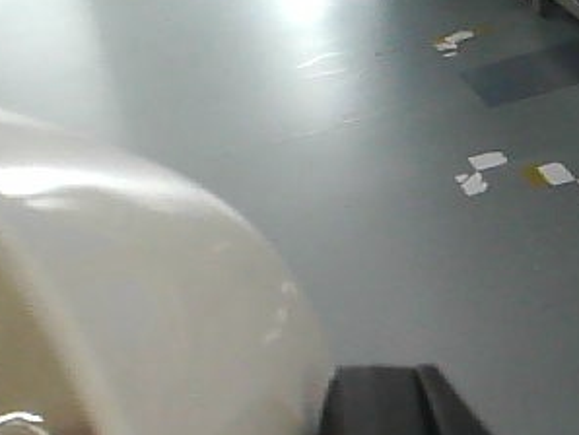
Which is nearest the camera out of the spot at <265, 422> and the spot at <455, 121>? Should be the spot at <265, 422>.
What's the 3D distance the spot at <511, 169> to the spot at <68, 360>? I get 1.84 metres.
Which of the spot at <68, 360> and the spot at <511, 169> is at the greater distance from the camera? The spot at <511, 169> sits farther back.
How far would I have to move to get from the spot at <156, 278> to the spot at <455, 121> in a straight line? I get 1.98 metres.
